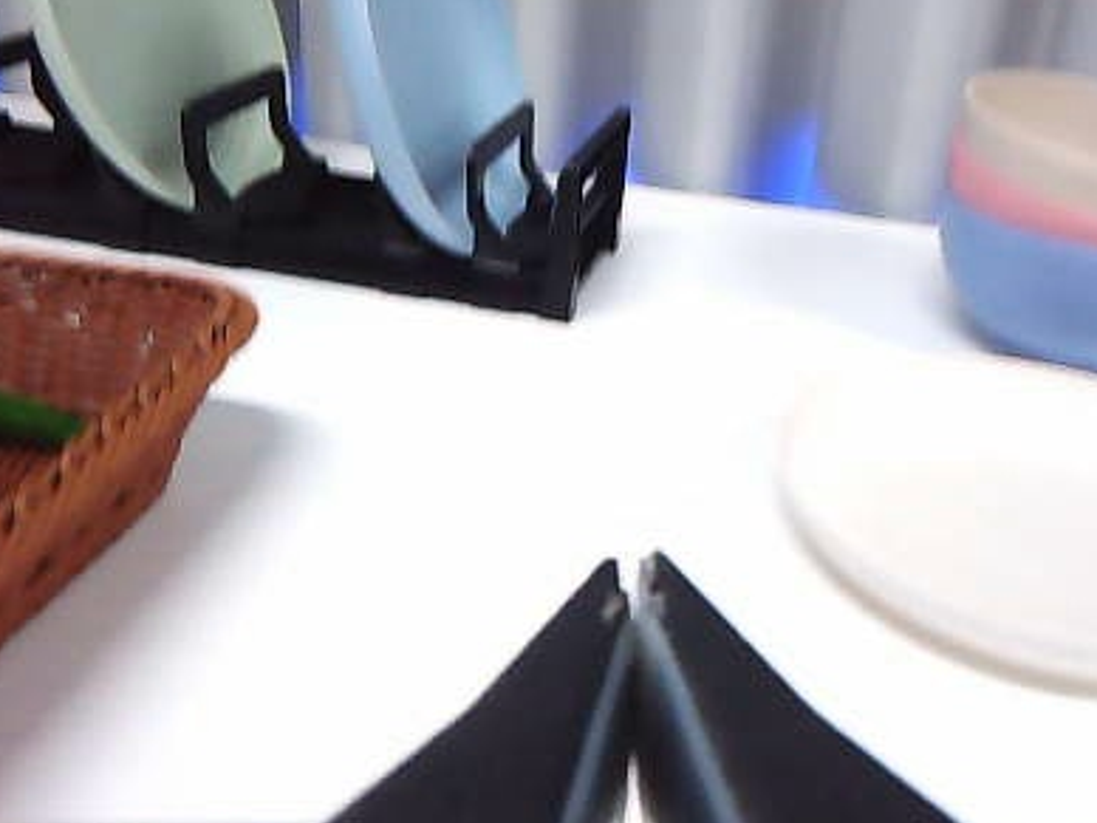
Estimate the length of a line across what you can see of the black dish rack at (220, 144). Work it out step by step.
Actual size ≈ 8.8 cm
Edge pixels: (204, 257), (229, 83)
Size in the image = √((229 - 204)² + (257 - 83)²) = 176 px
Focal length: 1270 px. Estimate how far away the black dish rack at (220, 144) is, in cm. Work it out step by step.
Depth = focal length · actual size / size in the image = 1270 · 8.8 / 176 = 63.5 cm
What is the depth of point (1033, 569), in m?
0.45
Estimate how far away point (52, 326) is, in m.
0.45
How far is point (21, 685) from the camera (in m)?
0.35
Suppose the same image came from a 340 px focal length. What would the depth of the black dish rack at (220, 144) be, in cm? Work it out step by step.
Depth = focal length · actual size / size in the image = 340 · 8.8 / 176 = 17.0 cm
